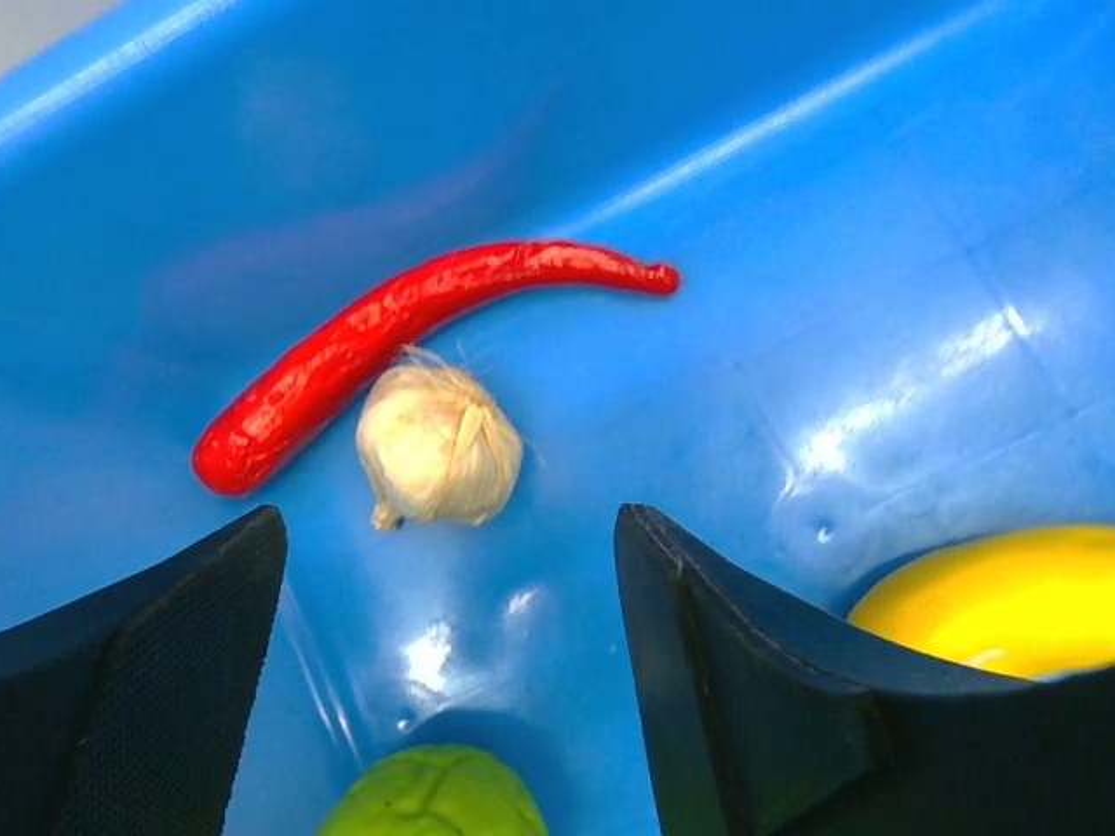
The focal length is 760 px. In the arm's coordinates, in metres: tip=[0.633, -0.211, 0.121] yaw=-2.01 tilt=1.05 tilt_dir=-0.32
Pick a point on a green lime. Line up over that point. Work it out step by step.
Green lime: at (434, 791)
Where the gripper would land: (515, 531)
Offset right in the picture ≈ -0.015 m
Offset up in the picture ≈ -0.065 m
Picture right, in the arm's axes = (cos(yaw), sin(yaw)) = (cos(-2.01), sin(-2.01)) = (-0.425, -0.905)
Picture up, in the arm's axes = (-sin(yaw), cos(yaw)) = (0.905, -0.425)
Move = offset right · picture right + offset up · picture up = -0.015 · (-0.425, -0.905) + (-0.065) · (0.905, -0.425) = (-0.052, 0.041) m
Goal = tip + move = (0.633, -0.211) + (-0.052, 0.041) = (0.581, -0.170) m
Length of the move = √((-0.052)² + 0.041²) = 0.066 m
Lined up already (within 0.02 m)? 0.066 ≥ 0.02, so no
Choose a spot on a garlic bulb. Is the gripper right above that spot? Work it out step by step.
Garlic bulb: at (439, 451)
Where the gripper would land: (515, 531)
Offset right in the picture ≈ -0.013 m
Offset up in the picture ≈ 0.019 m
Picture right, in the arm's axes = (cos(yaw), sin(yaw)) = (cos(-2.01), sin(-2.01)) = (-0.425, -0.905)
Picture up, in the arm's axes = (-sin(yaw), cos(yaw)) = (0.905, -0.425)
Move = offset right · picture right + offset up · picture up = -0.013 · (-0.425, -0.905) + 0.019 · (0.905, -0.425) = (0.023, 0.004) m
Goal = tip + move = (0.633, -0.211) + (0.023, 0.004) = (0.656, -0.207) m
Length of the move = √(0.023² + 0.004²) = 0.023 m
Lined up (within 0.02 m)? 0.023 ≥ 0.02, so no
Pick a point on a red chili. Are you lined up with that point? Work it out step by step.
Red chili: at (302, 392)
Where the gripper would land: (515, 531)
Offset right in the picture ≈ -0.061 m
Offset up in the picture ≈ 0.041 m
Picture right, in the arm's axes = (cos(yaw), sin(yaw)) = (cos(-2.01), sin(-2.01)) = (-0.425, -0.905)
Picture up, in the arm's axes = (-sin(yaw), cos(yaw)) = (0.905, -0.425)
Move = offset right · picture right + offset up · picture up = -0.061 · (-0.425, -0.905) + 0.041 · (0.905, -0.425) = (0.063, 0.038) m
Goal = tip + move = (0.633, -0.211) + (0.063, 0.038) = (0.696, -0.173) m
Length of the move = √(0.063² + 0.038²) = 0.074 m
Lined up (within 0.02 m)? 0.074 ≥ 0.02, so no
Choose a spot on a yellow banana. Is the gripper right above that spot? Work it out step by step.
Yellow banana: at (1040, 601)
Where the gripper would land: (515, 531)
Offset right in the picture ≈ 0.129 m
Offset up in the picture ≈ -0.019 m
Picture right, in the arm's axes = (cos(yaw), sin(yaw)) = (cos(-2.01), sin(-2.01)) = (-0.425, -0.905)
Picture up, in the arm's axes = (-sin(yaw), cos(yaw)) = (0.905, -0.425)
Move = offset right · picture right + offset up · picture up = 0.129 · (-0.425, -0.905) + (-0.019) · (0.905, -0.425) = (-0.072, -0.109) m
Goal = tip + move = (0.633, -0.211) + (-0.072, -0.109) = (0.561, -0.320) m
Length of the move = √((-0.072)² + (-0.109)²) = 0.131 m
Lined up (within 0.02 m)? 0.131 ≥ 0.02, so no
